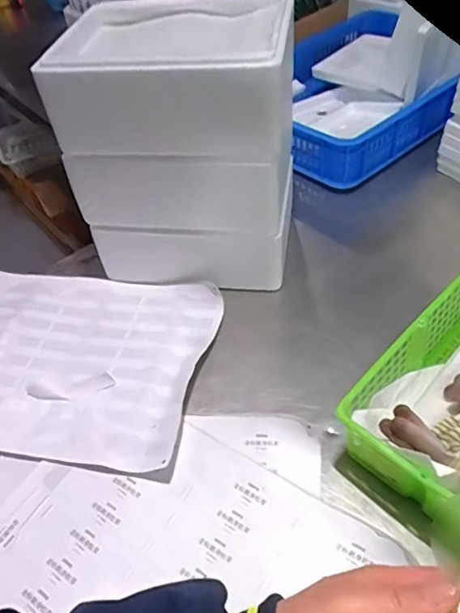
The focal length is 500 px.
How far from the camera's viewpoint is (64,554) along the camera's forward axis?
56.6 centimetres

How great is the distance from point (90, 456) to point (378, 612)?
0.464 metres

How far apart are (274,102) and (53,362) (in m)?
0.491

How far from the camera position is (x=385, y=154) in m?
0.989

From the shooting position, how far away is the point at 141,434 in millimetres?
649

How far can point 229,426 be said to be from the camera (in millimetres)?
656

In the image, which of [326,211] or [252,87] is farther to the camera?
[326,211]

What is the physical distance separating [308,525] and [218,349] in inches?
10.89

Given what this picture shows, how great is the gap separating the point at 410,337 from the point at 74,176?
50.4 centimetres

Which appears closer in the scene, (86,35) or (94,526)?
(94,526)

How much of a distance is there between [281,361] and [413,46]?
2.163 feet

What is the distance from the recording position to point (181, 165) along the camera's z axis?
71.9cm

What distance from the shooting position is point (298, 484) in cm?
60.9

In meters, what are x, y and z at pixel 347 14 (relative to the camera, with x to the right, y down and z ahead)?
(0.304, -0.753, 1.287)

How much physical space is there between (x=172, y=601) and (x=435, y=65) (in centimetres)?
106.5

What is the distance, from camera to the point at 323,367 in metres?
0.735

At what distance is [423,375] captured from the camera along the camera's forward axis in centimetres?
67.2

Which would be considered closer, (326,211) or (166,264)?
(166,264)

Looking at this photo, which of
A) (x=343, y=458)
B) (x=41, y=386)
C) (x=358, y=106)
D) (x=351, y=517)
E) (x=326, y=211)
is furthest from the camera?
(x=358, y=106)

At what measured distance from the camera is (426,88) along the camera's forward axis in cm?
102.0

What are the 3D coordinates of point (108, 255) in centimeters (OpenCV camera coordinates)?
(-20.4, -8.5, 84.1)

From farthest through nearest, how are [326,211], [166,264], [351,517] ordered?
[326,211], [166,264], [351,517]

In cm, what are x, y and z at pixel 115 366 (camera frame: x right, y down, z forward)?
(-17.0, 9.0, 74.4)
